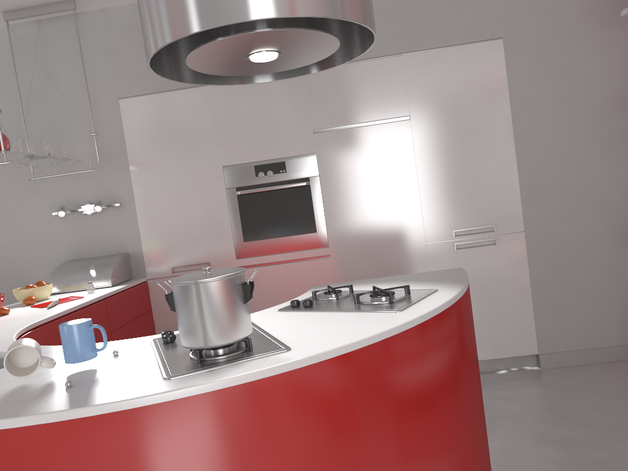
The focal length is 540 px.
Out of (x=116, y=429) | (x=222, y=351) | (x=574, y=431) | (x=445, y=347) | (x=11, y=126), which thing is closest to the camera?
(x=116, y=429)

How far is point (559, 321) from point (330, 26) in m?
2.47

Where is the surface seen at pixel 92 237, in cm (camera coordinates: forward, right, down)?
(354, -144, 1)

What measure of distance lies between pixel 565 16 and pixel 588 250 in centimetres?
140

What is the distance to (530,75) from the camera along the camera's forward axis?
3.25 m

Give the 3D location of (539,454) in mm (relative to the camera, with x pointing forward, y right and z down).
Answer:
(2369, 984, 952)

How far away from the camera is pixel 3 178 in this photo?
3.55 metres

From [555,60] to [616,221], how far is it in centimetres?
103

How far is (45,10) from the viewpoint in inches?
128

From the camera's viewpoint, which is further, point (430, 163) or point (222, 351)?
point (430, 163)

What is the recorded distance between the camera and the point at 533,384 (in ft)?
10.3

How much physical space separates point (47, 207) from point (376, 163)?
7.04ft

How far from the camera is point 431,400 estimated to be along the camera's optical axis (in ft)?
4.88

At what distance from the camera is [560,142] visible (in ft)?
10.7

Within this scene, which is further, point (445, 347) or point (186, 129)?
point (186, 129)

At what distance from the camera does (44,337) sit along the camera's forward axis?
235cm

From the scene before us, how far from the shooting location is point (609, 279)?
130 inches

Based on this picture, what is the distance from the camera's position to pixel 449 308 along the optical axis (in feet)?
5.31

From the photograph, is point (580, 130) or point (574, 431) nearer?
point (574, 431)

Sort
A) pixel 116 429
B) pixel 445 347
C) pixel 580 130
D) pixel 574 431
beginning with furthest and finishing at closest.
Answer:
pixel 580 130 → pixel 574 431 → pixel 445 347 → pixel 116 429

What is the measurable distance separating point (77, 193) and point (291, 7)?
273cm

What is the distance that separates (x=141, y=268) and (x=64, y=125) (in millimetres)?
1040

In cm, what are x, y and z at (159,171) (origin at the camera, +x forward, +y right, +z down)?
(347, -99, -41)
